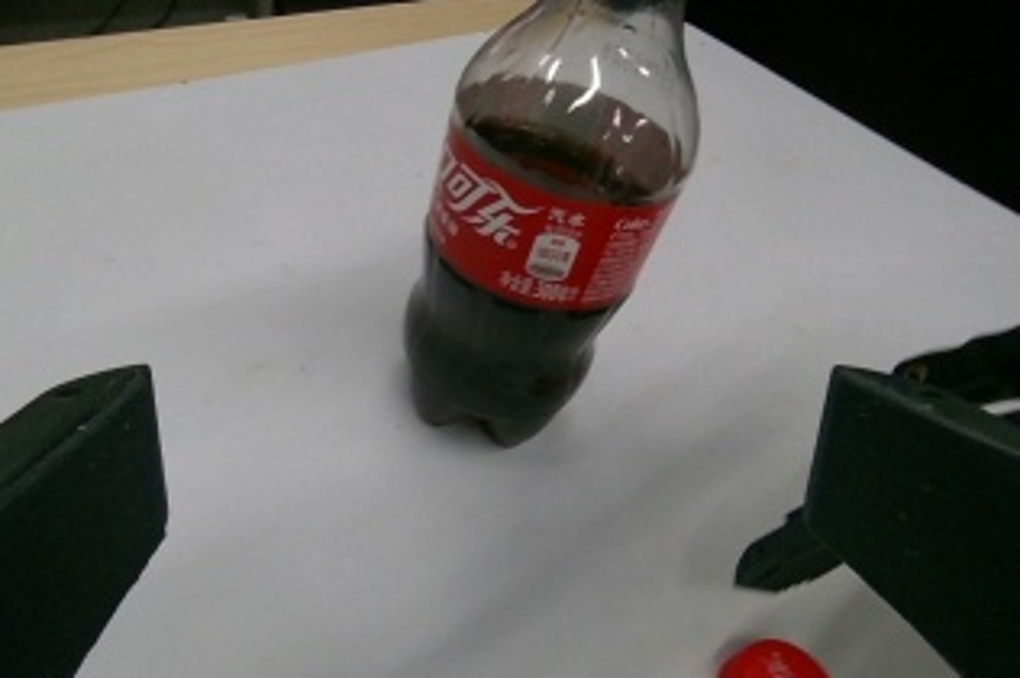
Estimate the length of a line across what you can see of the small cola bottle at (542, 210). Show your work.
Real size ≈ 5.5 cm
Edges: (437, 187), (657, 237)
Size in pixels = √((657 - 437)² + (237 - 187)²) = 226 px
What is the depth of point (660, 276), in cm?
30.6
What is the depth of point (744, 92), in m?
0.47
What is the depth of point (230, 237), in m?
0.27
